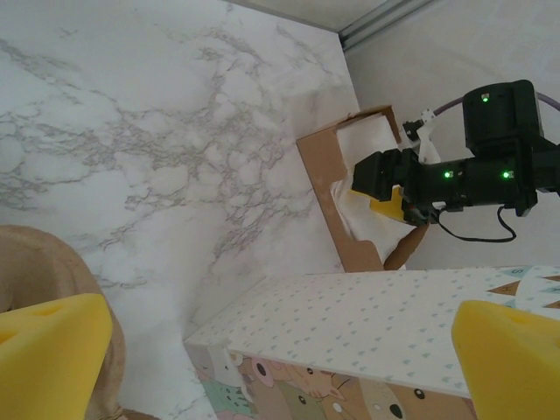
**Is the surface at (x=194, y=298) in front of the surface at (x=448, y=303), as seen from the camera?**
no

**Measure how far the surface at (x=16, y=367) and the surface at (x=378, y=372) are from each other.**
5 in

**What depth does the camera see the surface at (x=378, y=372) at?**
6 in

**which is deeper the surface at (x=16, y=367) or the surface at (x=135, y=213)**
the surface at (x=135, y=213)

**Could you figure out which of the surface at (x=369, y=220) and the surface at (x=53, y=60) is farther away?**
the surface at (x=369, y=220)

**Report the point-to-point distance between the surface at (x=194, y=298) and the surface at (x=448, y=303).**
8 in

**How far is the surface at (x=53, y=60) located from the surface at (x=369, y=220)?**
15 in

